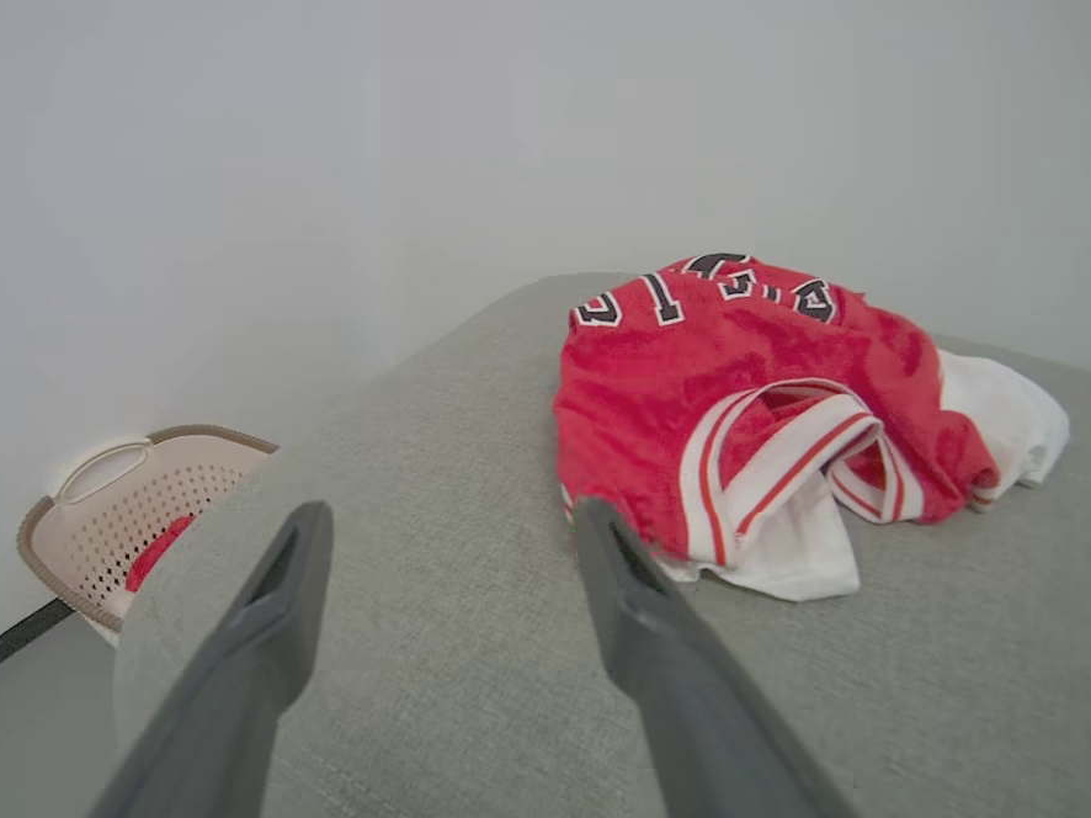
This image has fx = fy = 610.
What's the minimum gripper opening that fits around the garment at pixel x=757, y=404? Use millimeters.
About 180 millimeters, judging by the image.
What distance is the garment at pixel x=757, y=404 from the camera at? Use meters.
About 0.266 meters from the camera.
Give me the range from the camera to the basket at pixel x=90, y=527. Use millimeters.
It's roughly 681 millimeters from the lens.
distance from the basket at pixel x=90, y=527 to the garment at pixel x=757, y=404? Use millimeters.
My estimate is 696 millimeters.
